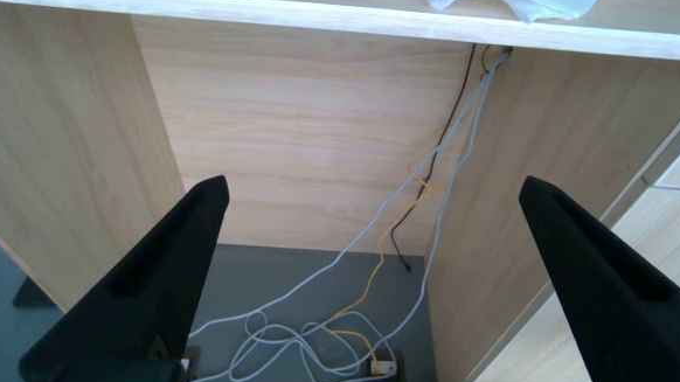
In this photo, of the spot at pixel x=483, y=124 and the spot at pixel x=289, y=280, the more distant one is the spot at pixel x=289, y=280.
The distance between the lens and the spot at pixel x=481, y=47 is 77.5 cm.
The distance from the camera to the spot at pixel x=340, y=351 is 106.3 cm.
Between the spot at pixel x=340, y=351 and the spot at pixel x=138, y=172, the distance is 70.2 cm.
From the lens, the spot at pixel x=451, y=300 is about 96.1 cm away.
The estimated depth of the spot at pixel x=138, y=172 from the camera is 87.9 cm.
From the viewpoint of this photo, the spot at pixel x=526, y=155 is 64.6 cm away.
